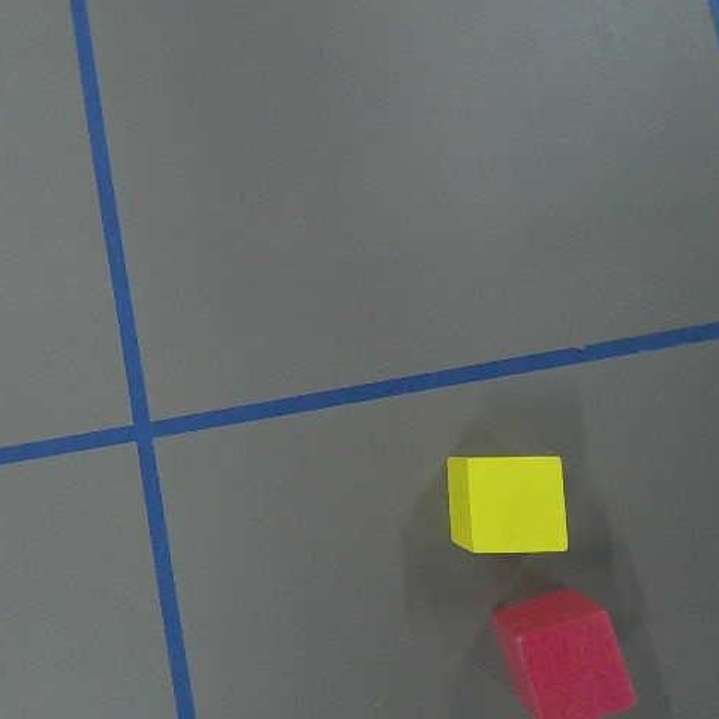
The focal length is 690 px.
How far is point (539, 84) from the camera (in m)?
0.437
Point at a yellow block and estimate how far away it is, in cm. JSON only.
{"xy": [507, 501], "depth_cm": 36.1}
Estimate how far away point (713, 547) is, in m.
0.409
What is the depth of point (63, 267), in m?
0.432
